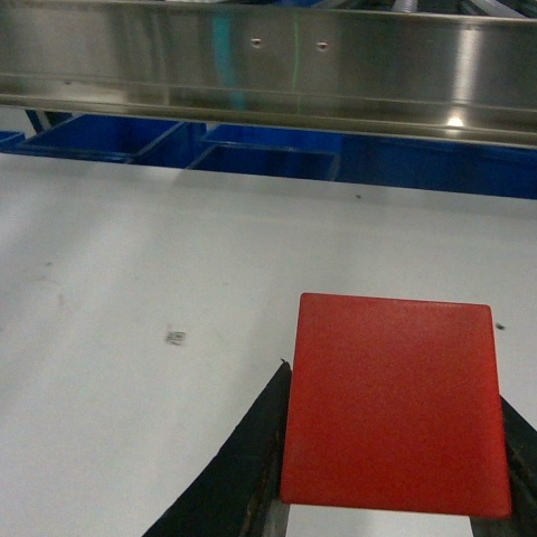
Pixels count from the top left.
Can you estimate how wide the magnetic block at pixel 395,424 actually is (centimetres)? 3.5 centimetres.
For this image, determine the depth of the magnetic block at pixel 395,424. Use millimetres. 73 millimetres.
